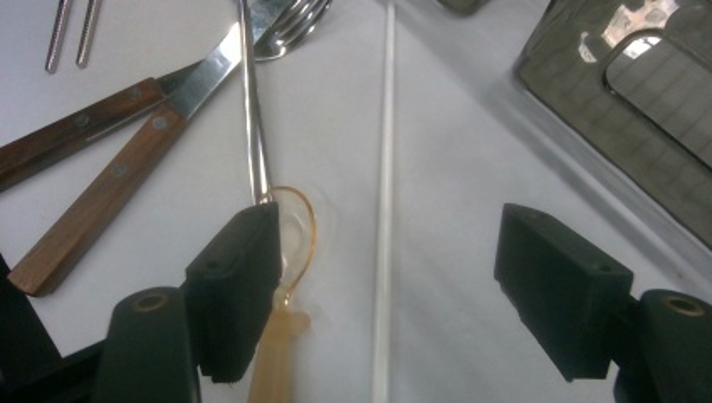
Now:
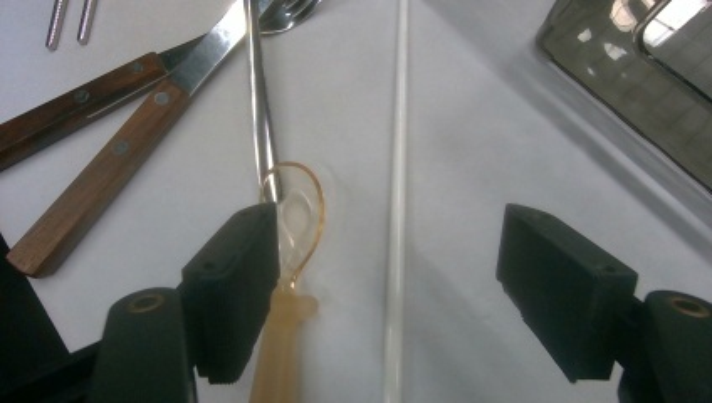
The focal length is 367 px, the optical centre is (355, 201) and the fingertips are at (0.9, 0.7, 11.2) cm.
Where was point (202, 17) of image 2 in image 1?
[198, 44]
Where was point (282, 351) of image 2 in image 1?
[277, 364]
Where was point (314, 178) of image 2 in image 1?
[306, 201]
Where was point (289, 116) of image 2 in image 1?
[282, 141]
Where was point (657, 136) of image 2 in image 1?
[622, 162]
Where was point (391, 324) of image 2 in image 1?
[378, 337]
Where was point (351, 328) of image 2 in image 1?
[341, 341]
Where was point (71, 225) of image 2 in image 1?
[71, 246]
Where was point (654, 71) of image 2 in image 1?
[617, 104]
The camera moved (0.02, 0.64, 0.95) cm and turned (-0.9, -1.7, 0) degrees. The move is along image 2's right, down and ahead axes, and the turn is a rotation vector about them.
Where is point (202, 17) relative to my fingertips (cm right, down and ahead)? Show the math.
Match in image 1: (198, 44)
Lens distortion: small
Without the rotation = (198, 44) rotated by (0.9, 1.7, 0) degrees = (210, 39)
Shift in y = 39 - 17 = 22 px
Pixels from centre = 39 - 201 = -162 px
Depth = (focal length · move down - pixels from centre · move ahead) / shift = (367 · 0.64 - (-162) · 0.95) / 22 = (234.88 - (-153.9)) / 22 = 388.78 / 22 = 17.7 cm
Right of the camera ≈ -7.5 cm
Down from the camera ≈ -9.0 cm
From the fingertips = (right, down, depth) - fingertips = (-7.5, -9.0, 17.7) - (0.9, 0.7, 11.2) = (-8.4, -9.7, 6.5) cm
Is that point where the fingertips would close? no
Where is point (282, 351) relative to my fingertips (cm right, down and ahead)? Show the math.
Match in image 1: (277, 364)
Lens distortion: small
Without the rotation = (277, 364) rotated by (0.9, 1.7, 0) degrees = (289, 356)
Shift in x = 289 - 282 = 7 px, too small to triangulate
Estimated depth ≈ 13.2 cm
Right of the camera = (x - centre x) · depth / focal length = (282 - 355) · 13.2 / 367 = -2.6 cm
Down from the camera = (y - centre y) · depth / focal length = (351 - 201) · 13.2 / 367 = 5.4 cm
From the fingertips = (right, down, depth) - fingertips = (-2.6, 5.4, 13.2) - (0.9, 0.7, 11.2) = (-3.5, 4.7, 2.0) cm
Is that point where the fingertips would close? no
